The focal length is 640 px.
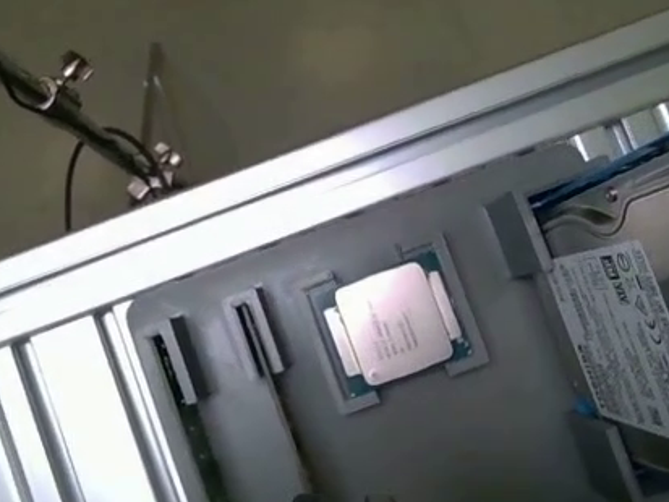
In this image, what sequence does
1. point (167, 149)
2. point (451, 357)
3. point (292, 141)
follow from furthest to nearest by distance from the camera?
point (292, 141) → point (167, 149) → point (451, 357)

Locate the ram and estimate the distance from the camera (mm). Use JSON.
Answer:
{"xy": [290, 434], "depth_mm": 263}

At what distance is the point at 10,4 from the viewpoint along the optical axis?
117.9 cm

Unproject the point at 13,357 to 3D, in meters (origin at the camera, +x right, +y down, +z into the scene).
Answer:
(-0.142, 0.047, 0.271)

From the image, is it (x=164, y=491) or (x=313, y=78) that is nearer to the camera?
(x=164, y=491)

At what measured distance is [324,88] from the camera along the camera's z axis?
45.57 inches

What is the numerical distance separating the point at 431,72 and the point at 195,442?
1.024m

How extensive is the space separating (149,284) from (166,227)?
2.6cm

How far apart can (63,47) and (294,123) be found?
0.456 metres

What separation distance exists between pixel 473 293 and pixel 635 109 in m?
0.111

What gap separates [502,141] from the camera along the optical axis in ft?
0.946

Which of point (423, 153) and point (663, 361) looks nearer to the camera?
point (663, 361)

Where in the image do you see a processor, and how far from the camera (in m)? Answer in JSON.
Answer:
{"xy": [394, 323], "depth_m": 0.258}

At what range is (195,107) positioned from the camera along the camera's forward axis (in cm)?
114.8

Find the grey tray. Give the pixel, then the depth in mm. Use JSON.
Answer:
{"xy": [475, 438], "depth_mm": 266}

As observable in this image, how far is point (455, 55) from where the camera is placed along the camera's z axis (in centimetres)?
117.0

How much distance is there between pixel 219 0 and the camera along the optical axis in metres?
1.180

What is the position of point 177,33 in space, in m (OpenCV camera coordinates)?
(-0.290, -0.400, 1.170)

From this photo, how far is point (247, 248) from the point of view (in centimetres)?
28.1

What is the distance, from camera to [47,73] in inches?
45.62
